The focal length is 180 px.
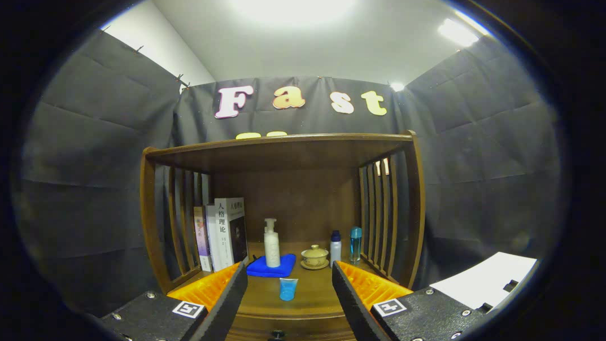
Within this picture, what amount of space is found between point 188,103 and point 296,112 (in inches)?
31.13

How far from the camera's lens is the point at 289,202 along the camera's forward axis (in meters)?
0.62

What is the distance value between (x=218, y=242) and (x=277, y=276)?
19.3 centimetres

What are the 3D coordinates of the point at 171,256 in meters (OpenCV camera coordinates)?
(-0.759, 0.562, 0.762)

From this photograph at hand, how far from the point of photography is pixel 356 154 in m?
0.42

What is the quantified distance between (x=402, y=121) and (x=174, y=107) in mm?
1695

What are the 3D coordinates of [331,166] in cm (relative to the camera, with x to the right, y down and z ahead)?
(9.3, -1.7, 60.5)

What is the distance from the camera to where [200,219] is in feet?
1.43

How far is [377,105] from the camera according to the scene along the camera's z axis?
1207 millimetres

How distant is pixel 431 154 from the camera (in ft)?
3.20

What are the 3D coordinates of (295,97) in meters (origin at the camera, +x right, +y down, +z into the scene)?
(-0.040, -0.560, 1.155)

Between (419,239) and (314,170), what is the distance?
44.4 centimetres

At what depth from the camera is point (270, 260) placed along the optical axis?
1.565 ft

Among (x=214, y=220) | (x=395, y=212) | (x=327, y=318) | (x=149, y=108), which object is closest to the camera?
(x=327, y=318)

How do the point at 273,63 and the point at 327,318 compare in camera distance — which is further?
the point at 273,63

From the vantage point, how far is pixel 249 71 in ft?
7.21

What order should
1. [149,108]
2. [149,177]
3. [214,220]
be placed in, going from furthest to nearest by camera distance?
[149,108] → [214,220] → [149,177]

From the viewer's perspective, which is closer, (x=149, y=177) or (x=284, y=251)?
(x=149, y=177)

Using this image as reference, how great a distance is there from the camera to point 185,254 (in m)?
0.39

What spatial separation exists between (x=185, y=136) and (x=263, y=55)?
172.1cm

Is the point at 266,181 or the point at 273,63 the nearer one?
the point at 266,181

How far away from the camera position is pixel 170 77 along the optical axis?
98.5 cm

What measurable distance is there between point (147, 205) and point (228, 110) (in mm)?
1016
